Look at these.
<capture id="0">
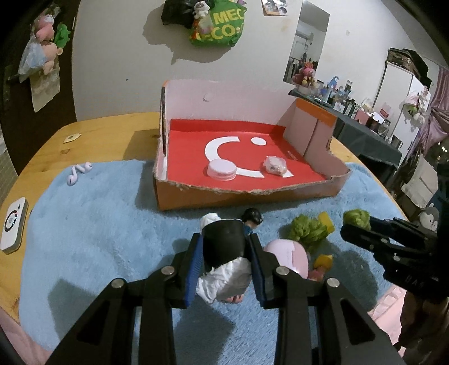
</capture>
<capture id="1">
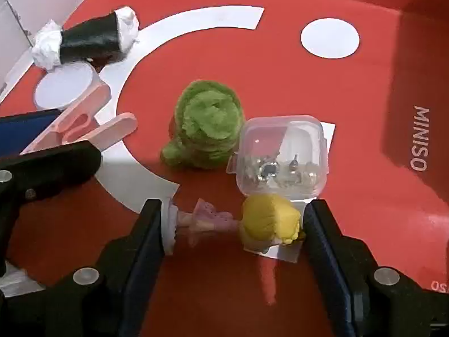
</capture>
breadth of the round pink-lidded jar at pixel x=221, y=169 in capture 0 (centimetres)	3.9
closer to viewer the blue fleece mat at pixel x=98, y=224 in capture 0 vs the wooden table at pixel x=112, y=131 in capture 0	blue fleece mat
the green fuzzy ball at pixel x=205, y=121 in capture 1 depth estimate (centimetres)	12.6
